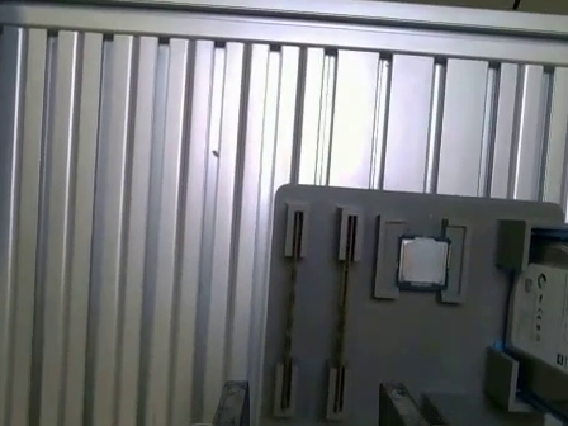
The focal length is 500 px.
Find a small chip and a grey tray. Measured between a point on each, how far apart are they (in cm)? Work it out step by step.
Small chip: pixel (420, 263), depth ≈ 34.4 cm
Grey tray: pixel (430, 350), depth ≈ 35.8 cm
Gap in the image plane ≈ 6.4 cm
Depth gap = 35.8 - 34.4 = 1.4 cm
Total distance = √(gap in the image plane² + depth gap²) = √(6.4² + 1.4²) = 6.6 cm
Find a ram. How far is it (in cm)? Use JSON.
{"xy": [344, 312], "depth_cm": 35.2}
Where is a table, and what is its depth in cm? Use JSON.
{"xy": [127, 249], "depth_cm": 36.1}
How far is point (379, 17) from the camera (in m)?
0.352
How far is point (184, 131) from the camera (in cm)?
35.8
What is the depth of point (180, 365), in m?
0.366
